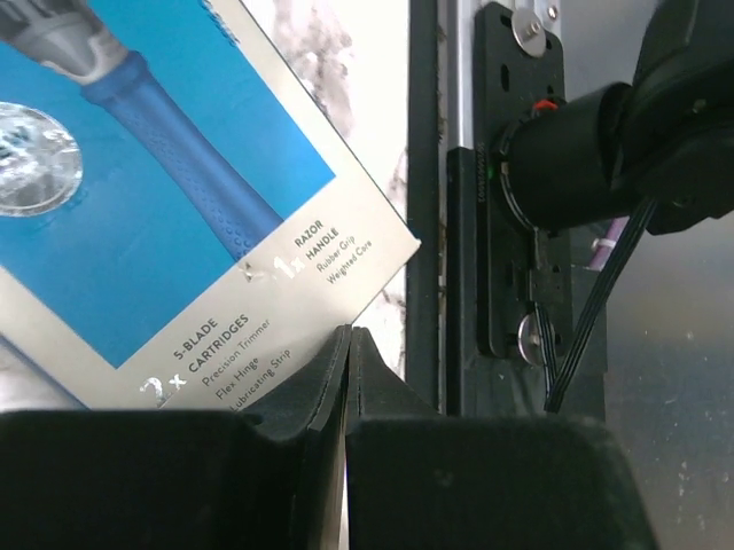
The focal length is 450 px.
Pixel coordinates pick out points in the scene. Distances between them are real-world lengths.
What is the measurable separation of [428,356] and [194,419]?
18.7 cm

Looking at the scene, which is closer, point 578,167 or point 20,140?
point 20,140

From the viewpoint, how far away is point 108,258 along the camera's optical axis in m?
0.12

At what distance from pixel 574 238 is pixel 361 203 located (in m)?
0.18

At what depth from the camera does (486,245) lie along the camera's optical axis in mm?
230

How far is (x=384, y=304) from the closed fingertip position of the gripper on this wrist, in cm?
5.6

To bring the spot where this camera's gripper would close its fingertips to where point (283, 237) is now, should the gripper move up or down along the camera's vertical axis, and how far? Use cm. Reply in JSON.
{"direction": "up", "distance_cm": 3.2}

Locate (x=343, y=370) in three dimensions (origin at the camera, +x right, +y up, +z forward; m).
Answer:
(-0.006, -0.021, 0.106)

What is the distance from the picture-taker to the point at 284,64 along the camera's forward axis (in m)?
0.15

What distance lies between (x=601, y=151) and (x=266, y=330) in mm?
159

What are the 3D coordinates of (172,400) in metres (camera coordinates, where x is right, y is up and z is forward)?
(-0.056, -0.034, 0.126)

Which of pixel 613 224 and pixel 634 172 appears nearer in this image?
pixel 634 172

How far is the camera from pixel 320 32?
19.7 cm

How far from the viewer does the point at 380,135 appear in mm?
210

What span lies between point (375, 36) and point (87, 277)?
0.17 meters

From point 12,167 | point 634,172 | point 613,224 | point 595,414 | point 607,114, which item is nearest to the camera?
point 12,167

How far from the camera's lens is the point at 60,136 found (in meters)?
0.12

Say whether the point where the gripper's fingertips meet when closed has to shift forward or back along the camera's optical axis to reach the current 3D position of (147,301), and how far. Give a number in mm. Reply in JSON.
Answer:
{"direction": "back", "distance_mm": 24}

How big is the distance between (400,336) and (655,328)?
0.23 metres

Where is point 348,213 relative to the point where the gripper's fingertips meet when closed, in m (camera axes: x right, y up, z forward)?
(-0.001, 0.042, 0.006)

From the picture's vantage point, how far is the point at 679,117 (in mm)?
148

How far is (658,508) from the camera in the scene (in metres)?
0.31

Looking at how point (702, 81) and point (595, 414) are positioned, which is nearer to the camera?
point (702, 81)

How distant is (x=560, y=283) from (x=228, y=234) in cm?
19.3

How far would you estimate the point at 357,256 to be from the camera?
15.5 cm

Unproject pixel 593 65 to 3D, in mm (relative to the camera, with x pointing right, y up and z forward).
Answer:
(158, 152, 315)

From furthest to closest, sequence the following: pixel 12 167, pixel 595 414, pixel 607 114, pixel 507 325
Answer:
pixel 595 414
pixel 507 325
pixel 607 114
pixel 12 167
